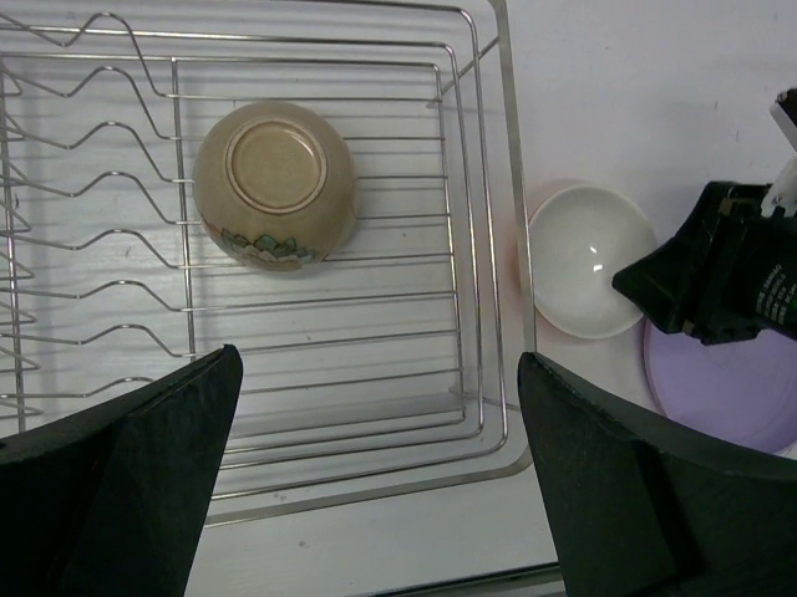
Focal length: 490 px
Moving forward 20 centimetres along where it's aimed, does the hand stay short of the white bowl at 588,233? yep
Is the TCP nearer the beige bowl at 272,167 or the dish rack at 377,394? the beige bowl
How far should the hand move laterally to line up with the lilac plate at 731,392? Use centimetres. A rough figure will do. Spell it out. right by thirty-two centimetres
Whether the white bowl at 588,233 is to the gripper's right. yep
